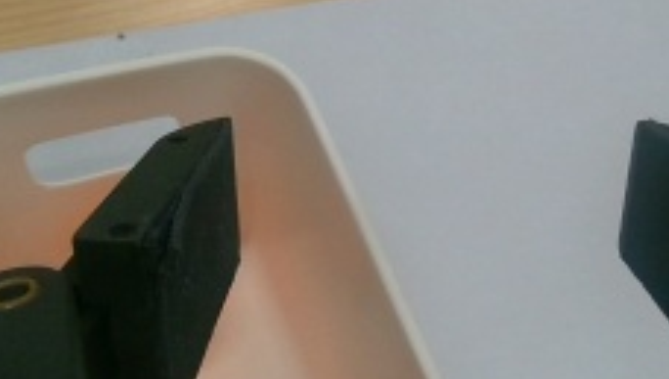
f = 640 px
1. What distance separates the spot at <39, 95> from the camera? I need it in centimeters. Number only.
15.3
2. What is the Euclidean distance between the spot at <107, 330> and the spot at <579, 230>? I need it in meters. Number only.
0.242
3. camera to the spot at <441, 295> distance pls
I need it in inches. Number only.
9.9
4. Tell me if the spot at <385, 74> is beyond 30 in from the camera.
No.
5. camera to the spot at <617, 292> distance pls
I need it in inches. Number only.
10.4
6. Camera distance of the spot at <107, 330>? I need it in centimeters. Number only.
7.5
